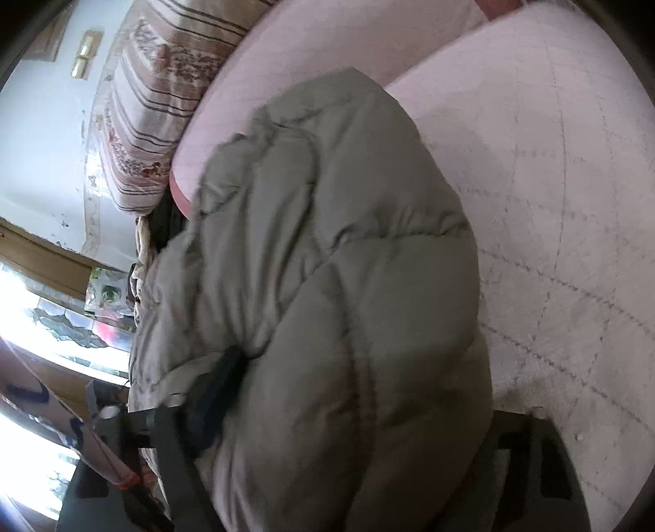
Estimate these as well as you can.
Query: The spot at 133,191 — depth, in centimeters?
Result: Approximately 50.1 centimeters
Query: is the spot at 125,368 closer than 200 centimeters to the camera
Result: Yes
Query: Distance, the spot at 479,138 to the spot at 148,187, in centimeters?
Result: Approximately 71.7 centimeters
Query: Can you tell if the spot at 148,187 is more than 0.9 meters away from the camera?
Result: No
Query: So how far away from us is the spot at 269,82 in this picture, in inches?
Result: Approximately 10.8 inches
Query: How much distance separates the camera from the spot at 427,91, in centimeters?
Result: Approximately 18.3 centimeters
